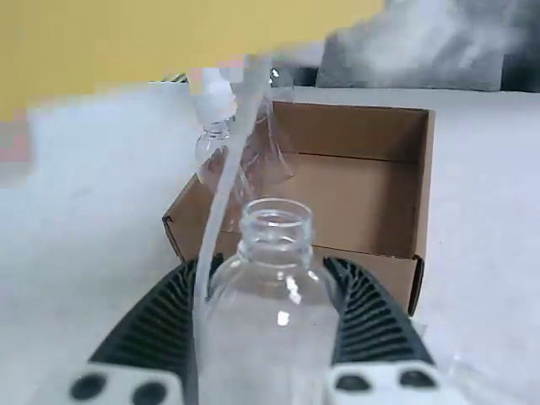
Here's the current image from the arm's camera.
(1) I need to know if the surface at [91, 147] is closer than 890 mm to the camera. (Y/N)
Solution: Y
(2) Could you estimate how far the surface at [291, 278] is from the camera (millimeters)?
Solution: 119 mm
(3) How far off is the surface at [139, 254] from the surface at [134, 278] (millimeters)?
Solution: 23 mm
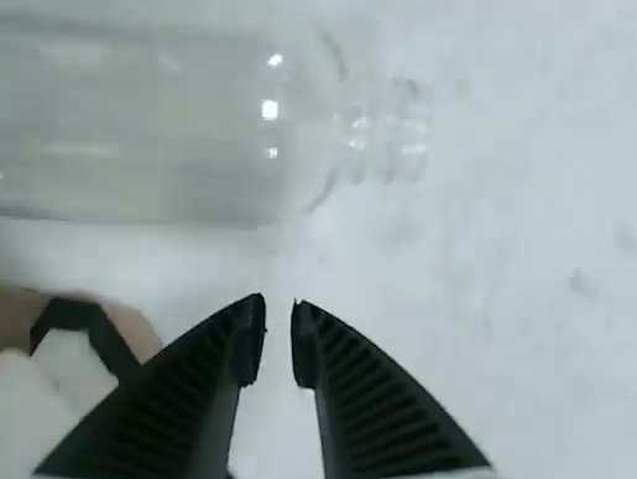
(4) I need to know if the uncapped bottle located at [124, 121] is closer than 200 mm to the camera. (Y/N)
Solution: Y
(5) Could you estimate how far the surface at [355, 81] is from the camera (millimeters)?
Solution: 134 mm
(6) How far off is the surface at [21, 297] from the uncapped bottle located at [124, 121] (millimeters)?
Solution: 60 mm
